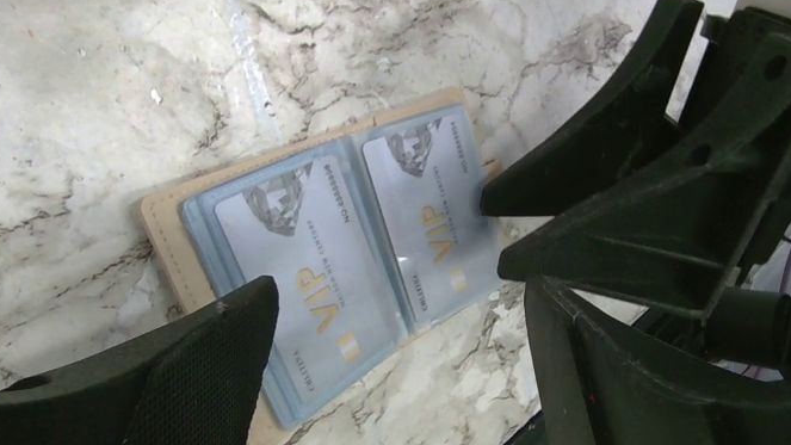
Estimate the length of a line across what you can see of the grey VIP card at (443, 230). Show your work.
Real size: about 9.2 cm
Opposite edges: (410, 120), (466, 304)
Size in the image = sqrt((466 - 410)^2 + (304 - 120)^2) = 192 px
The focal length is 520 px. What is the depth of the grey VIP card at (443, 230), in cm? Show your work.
Distance from the camera = focal length * real size / size in the image = 520 * 9.2 / 192 = 24.9 cm
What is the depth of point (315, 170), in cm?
20.3
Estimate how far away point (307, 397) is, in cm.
20.2
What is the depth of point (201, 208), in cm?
17.5
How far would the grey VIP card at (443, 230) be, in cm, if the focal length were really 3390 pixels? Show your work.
Distance from the camera = focal length * real size / size in the image = 3390 * 9.2 / 192 = 162.4 cm
